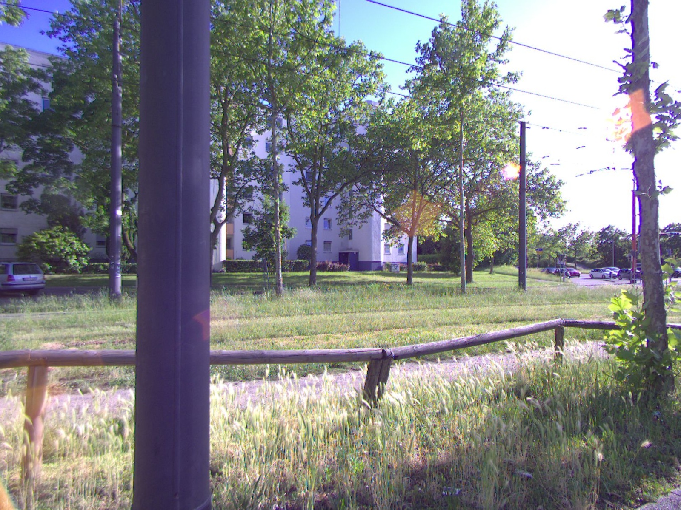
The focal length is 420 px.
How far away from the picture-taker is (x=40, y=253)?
3223 cm

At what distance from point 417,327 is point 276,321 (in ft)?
9.61

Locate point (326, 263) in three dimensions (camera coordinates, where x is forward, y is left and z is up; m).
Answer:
(46.78, 1.53, -0.96)

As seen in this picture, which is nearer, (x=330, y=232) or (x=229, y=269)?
(x=229, y=269)

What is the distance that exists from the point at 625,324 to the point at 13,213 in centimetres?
4317

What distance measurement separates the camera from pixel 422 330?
8.42 m

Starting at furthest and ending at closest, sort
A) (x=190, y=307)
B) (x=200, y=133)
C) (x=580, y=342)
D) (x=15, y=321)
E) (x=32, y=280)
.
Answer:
(x=32, y=280) → (x=190, y=307) → (x=15, y=321) → (x=580, y=342) → (x=200, y=133)

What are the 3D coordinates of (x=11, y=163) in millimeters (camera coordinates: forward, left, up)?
(28490, 22375, 5977)

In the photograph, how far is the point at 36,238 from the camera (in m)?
31.9

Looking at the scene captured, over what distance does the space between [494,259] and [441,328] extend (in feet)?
206

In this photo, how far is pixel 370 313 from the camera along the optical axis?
9.92 meters

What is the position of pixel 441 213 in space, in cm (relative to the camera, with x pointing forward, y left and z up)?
(3990, -958, 383)

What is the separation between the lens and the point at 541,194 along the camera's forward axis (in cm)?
3179

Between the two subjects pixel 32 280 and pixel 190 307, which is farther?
pixel 32 280

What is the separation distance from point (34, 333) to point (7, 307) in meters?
4.77

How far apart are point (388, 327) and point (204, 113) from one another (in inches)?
284

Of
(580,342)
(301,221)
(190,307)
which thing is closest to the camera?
(580,342)

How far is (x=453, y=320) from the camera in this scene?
9.76 m

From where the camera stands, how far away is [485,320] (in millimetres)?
9725

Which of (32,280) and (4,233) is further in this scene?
(4,233)

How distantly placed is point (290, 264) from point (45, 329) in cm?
3589

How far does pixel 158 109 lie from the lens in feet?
5.92

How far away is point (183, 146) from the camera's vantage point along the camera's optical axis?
73.2 inches
